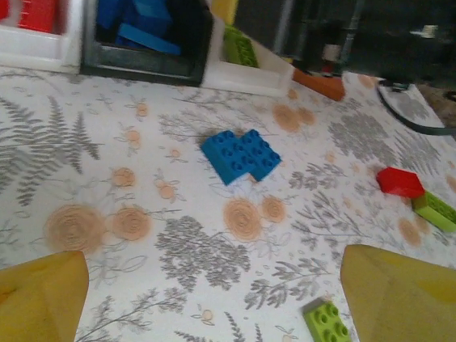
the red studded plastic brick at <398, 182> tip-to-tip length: 6.6 cm
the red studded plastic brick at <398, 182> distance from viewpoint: 41.7 cm
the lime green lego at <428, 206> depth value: 42.1 cm
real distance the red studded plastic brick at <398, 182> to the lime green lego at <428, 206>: 5.6 cm
